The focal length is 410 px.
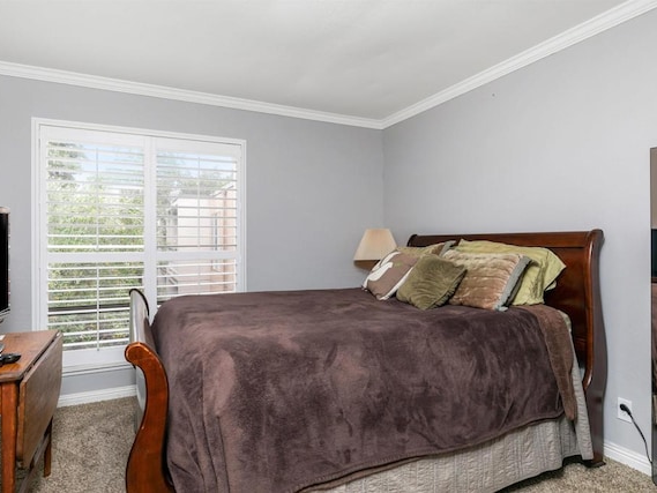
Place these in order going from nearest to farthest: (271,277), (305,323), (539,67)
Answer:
(305,323) < (539,67) < (271,277)

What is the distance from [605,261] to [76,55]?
357 centimetres

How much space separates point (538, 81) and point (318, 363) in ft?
7.83

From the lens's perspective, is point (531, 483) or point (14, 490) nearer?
point (14, 490)

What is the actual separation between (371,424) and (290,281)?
2.40m

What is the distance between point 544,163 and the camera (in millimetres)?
2688

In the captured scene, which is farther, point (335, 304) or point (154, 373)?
point (335, 304)

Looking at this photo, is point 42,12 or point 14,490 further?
point 42,12

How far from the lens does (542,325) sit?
210cm

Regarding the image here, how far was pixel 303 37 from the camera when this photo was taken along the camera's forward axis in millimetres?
2547

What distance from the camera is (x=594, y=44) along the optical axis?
2.41 m

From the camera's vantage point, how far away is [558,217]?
2591mm

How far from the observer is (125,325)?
3.24m

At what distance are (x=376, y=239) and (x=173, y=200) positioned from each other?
182cm

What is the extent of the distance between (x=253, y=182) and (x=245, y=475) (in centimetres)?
277

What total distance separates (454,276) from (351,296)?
81 centimetres

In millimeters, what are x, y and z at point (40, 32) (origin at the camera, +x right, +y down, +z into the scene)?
(-1746, -1296, 2492)

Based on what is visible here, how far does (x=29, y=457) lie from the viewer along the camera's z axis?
1597mm

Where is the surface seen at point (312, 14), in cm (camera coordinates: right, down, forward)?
(-9, -129, 229)

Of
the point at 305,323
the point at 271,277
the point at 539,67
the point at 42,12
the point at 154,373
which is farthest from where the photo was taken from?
the point at 271,277

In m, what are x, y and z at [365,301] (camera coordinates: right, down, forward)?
(0.24, 0.36, 2.65)

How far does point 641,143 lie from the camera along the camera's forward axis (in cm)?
219

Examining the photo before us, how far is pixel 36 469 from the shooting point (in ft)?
6.79
